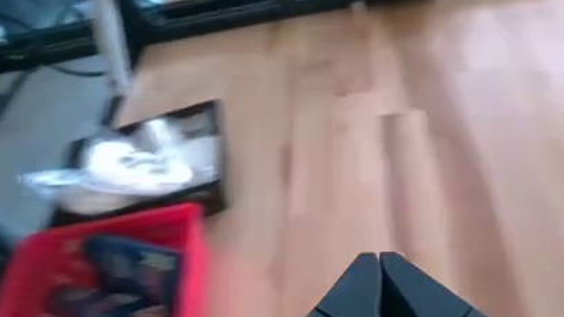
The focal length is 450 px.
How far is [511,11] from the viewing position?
0.50m

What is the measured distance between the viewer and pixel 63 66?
0.70 metres

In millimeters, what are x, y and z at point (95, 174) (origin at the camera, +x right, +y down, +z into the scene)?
(-144, 13, 371)

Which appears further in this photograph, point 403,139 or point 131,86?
point 131,86

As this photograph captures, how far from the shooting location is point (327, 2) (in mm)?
601

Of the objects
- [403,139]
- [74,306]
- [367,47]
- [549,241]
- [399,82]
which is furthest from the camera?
[367,47]

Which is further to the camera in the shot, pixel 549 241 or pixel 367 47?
pixel 367 47

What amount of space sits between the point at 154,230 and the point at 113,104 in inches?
10.79

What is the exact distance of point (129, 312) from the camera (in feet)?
1.10

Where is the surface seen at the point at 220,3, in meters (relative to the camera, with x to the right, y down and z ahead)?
(-0.084, -0.218, 0.666)

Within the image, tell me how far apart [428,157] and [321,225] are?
0.12 metres

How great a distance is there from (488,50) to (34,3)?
112.48 inches

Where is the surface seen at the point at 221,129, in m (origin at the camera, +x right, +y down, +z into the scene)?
(-0.054, -0.026, 0.432)

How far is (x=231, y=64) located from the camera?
58.2 cm

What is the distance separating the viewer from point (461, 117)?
16.52 inches

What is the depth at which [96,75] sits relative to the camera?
66.3 centimetres

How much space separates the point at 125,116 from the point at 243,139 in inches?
6.80

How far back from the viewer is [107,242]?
0.35m

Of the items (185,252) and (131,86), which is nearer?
(185,252)

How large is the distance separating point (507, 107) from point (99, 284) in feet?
1.28

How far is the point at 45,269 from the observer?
1.282 feet

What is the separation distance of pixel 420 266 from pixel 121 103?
1.388 feet

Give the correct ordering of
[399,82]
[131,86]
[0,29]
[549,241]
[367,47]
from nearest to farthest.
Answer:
[549,241] → [399,82] → [367,47] → [131,86] → [0,29]
